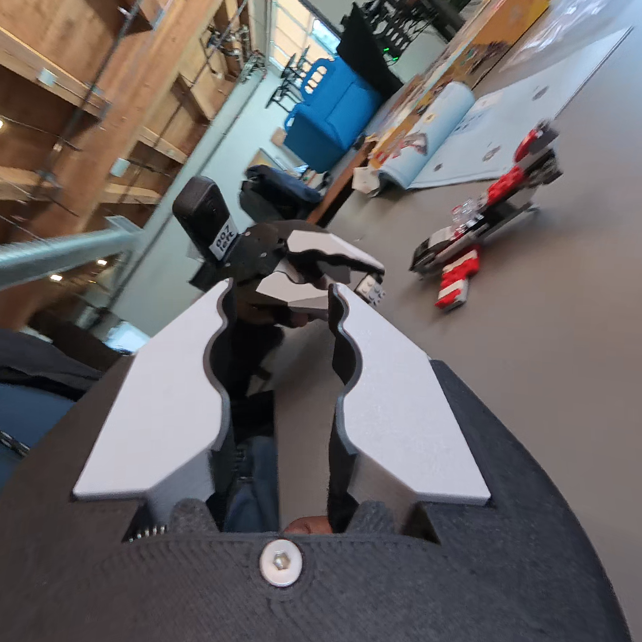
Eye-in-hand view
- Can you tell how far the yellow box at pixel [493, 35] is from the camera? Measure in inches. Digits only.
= 19.1
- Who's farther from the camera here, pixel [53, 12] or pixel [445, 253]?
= pixel [53, 12]
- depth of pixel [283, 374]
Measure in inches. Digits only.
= 17.3
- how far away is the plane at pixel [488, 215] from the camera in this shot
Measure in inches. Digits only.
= 9.4
